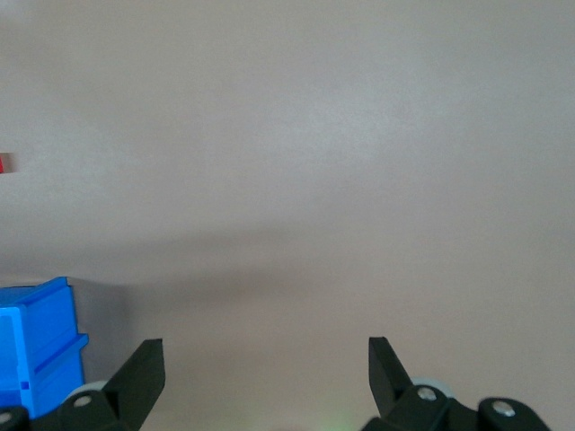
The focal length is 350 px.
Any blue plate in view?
No.
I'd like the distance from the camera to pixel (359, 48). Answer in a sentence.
The z-distance from the camera to pixel (359, 48) is 589 millimeters.
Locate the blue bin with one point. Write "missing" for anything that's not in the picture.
(35, 340)
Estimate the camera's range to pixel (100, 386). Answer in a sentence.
In camera coordinates, pixel (100, 386) has a depth of 121 millimeters.
